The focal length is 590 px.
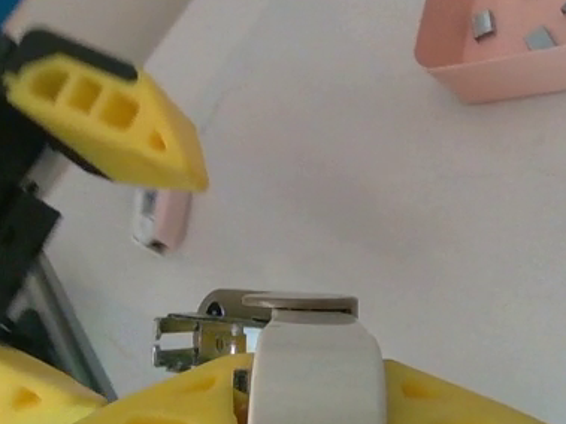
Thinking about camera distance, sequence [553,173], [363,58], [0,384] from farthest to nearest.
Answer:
[363,58], [553,173], [0,384]

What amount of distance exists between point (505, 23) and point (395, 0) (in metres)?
0.11

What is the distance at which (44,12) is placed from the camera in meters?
0.66

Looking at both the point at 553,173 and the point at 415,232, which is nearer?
the point at 553,173

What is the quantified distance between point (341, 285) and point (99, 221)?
1.027 ft

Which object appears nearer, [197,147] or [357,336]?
[357,336]

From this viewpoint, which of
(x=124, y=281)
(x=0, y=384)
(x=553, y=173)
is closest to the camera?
(x=0, y=384)

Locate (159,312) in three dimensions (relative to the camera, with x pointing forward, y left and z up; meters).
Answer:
(0.445, 0.092, -0.074)

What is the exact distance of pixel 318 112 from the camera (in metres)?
0.43

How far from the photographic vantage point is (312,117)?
43.4cm

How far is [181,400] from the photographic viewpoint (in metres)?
0.08

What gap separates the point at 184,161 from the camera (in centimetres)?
17.0

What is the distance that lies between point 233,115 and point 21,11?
1.053 ft

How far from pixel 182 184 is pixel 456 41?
245mm

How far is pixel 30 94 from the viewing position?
0.18 metres

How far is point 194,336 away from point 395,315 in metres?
0.19

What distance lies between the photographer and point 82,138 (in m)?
0.18

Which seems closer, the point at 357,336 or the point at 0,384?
the point at 357,336

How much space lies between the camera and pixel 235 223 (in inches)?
17.17

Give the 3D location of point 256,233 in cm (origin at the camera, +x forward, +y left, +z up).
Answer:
(41.6, 1.9, -1.5)

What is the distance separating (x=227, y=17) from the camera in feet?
1.99

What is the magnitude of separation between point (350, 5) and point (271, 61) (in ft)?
0.28

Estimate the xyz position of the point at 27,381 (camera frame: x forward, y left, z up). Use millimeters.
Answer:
(151, 64, -42)
